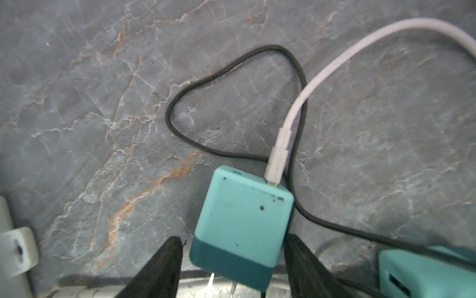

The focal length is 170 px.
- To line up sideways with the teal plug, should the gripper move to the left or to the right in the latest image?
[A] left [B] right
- [B]
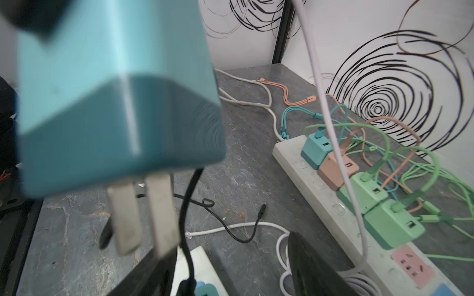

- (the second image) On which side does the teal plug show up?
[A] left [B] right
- [B]
